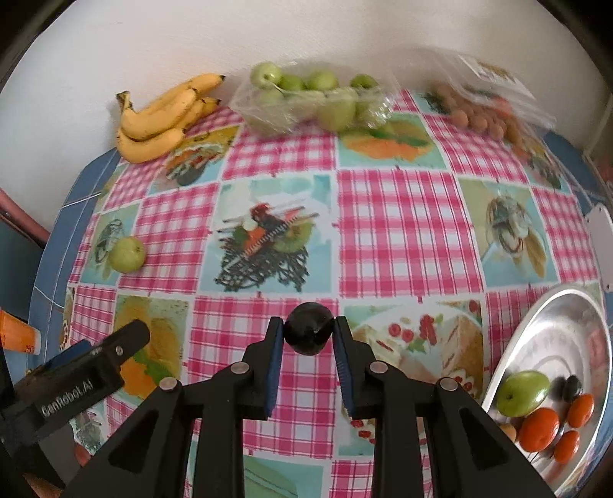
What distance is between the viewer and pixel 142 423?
0.148ft

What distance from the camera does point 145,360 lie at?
0.171 meters

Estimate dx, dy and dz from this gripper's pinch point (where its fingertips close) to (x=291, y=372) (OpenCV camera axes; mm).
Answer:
(-11, 42, 25)

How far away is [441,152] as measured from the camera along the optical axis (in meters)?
0.205

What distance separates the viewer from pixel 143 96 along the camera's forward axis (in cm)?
25.9

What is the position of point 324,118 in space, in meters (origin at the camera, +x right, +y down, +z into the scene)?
(0.020, -0.153, 0.215)

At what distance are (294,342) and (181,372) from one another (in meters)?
0.124

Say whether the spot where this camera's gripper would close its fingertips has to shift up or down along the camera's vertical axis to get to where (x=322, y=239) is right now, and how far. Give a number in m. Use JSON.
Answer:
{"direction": "up", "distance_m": 0.055}

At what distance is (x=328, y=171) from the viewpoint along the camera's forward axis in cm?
21.4

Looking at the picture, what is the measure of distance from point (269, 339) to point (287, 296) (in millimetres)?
80

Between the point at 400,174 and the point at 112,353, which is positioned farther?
the point at 400,174

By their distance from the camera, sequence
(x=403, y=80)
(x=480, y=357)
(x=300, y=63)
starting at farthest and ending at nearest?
1. (x=403, y=80)
2. (x=300, y=63)
3. (x=480, y=357)

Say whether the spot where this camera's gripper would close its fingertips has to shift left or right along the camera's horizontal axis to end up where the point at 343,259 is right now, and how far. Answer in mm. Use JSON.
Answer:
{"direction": "right", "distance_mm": 29}

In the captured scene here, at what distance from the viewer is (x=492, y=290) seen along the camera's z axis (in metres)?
0.149

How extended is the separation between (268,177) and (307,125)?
78 millimetres

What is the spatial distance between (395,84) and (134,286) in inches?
14.03

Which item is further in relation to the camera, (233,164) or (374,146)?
(233,164)

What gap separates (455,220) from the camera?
0.176m

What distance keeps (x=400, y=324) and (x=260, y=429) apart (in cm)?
12.9

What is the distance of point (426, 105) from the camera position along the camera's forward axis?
24.8cm

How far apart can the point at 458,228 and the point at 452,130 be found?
0.536ft

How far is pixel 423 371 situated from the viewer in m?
0.139

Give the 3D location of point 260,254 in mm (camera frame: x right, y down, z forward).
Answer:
(-37, -7, 193)

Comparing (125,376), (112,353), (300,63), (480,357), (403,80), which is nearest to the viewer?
(112,353)

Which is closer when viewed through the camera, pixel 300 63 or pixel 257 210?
pixel 257 210

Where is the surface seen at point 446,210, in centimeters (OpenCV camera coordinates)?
(12.7, -4.7, 18.1)

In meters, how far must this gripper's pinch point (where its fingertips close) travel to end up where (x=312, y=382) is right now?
0.051
